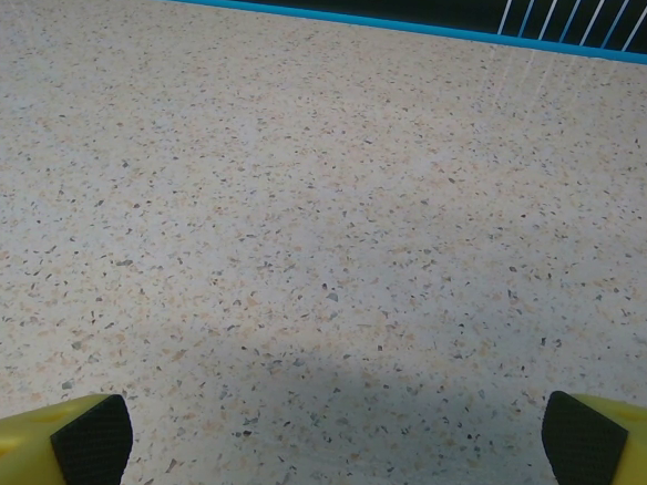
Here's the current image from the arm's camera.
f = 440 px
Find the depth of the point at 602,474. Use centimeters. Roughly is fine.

7

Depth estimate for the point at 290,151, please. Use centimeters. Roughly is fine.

27

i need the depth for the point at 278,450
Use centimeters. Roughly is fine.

16

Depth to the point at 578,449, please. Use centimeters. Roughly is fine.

8

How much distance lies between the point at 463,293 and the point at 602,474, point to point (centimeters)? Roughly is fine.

13

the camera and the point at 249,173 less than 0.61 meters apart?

yes

